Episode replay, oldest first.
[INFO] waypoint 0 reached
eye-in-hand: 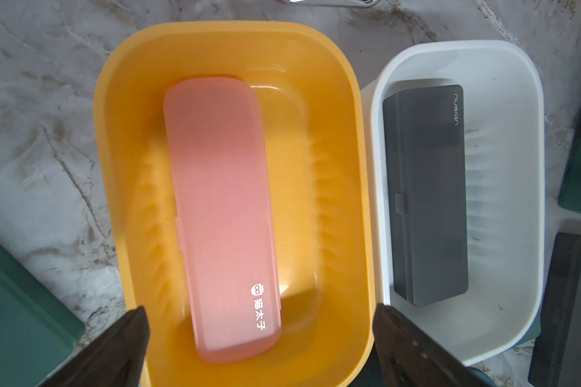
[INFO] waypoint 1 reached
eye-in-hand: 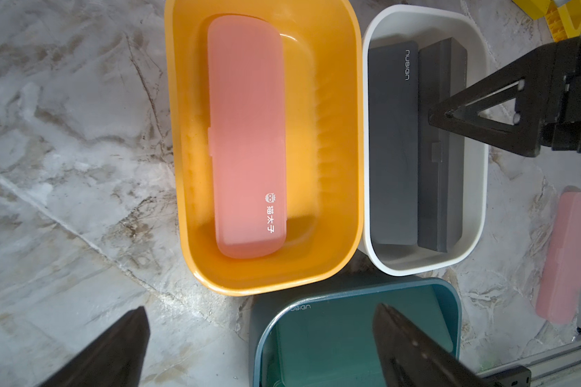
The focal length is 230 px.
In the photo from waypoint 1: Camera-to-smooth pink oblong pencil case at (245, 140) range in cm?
22.4
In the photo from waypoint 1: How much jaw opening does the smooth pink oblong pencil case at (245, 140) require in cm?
7.6
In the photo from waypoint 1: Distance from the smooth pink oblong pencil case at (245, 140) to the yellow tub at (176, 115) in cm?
7.2
